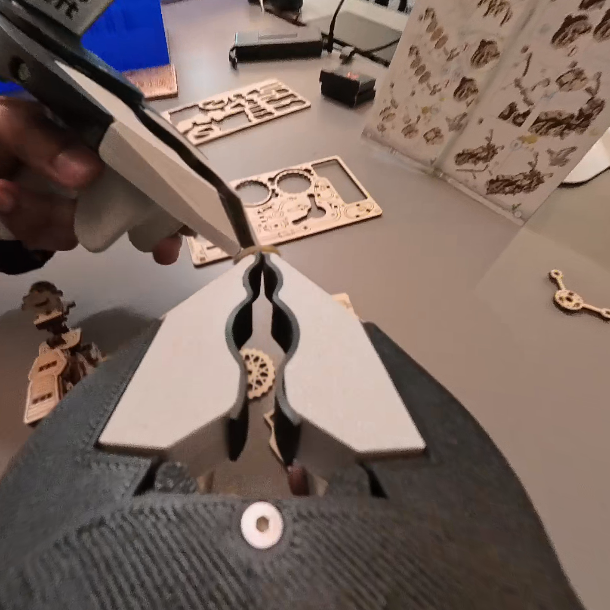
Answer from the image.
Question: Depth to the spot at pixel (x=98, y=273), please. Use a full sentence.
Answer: From the lens, the spot at pixel (x=98, y=273) is about 0.254 m away.

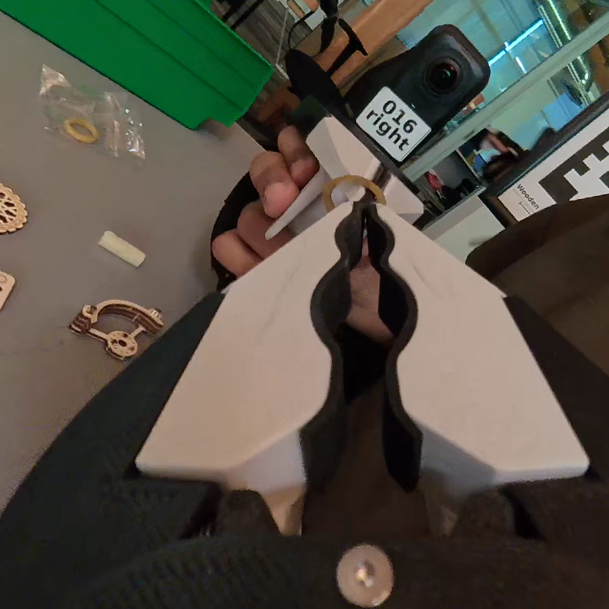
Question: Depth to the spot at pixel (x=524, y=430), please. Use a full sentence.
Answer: From the lens, the spot at pixel (x=524, y=430) is about 0.068 m away.

